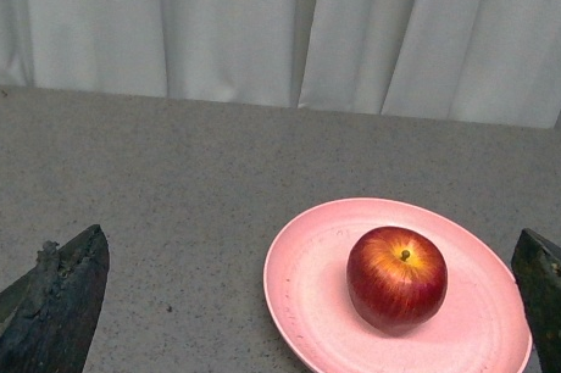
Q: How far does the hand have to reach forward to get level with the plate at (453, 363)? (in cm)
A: 16.9 cm
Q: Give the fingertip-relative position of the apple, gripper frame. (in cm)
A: right: 9.4 cm, down: 19.5 cm, forward: 20.0 cm
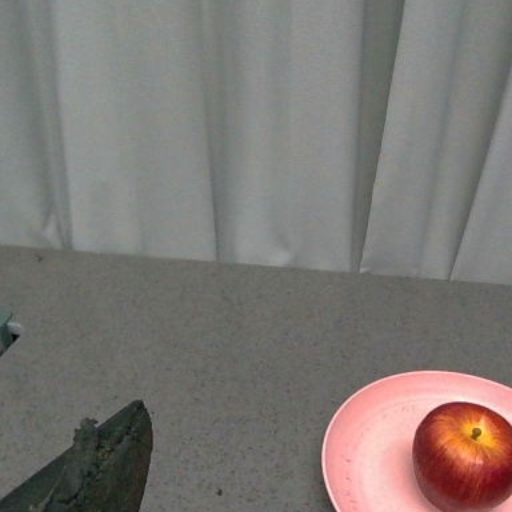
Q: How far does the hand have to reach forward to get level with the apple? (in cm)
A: 20.0 cm
